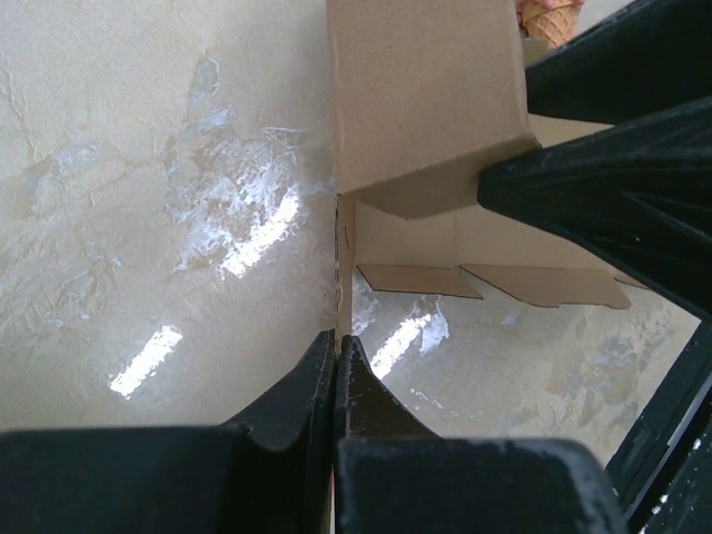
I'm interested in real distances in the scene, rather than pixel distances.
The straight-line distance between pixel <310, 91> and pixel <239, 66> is 4.1 cm.
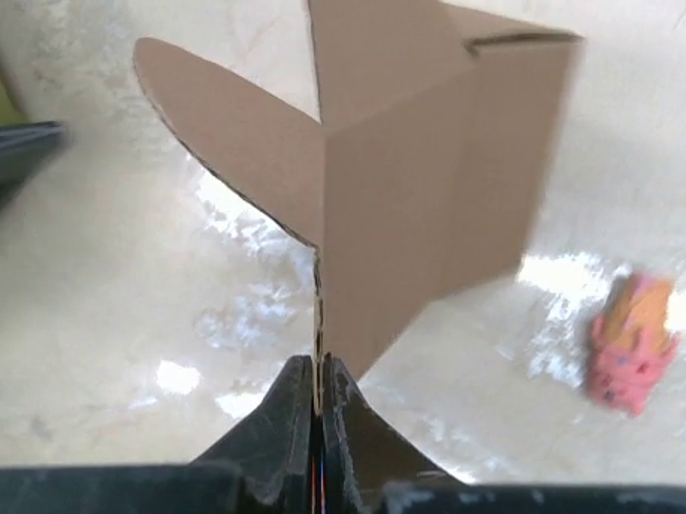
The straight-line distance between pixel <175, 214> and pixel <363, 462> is 35.9 cm.
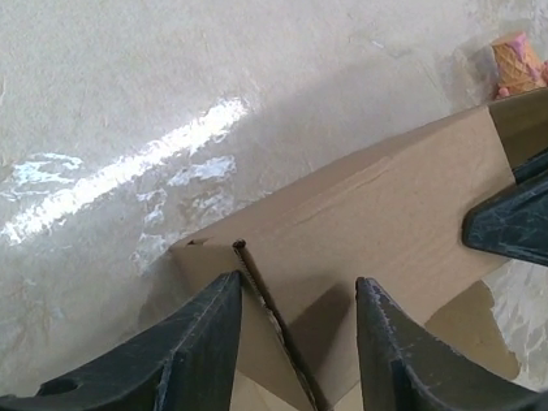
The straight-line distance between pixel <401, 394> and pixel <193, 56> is 21.0 cm.
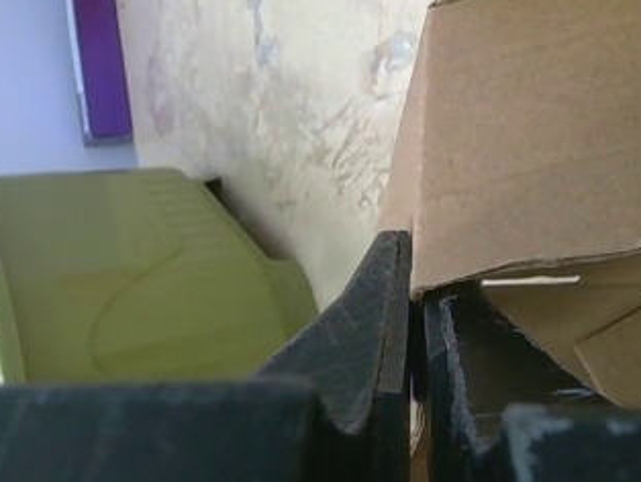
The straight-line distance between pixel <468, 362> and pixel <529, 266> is 2.5 cm.
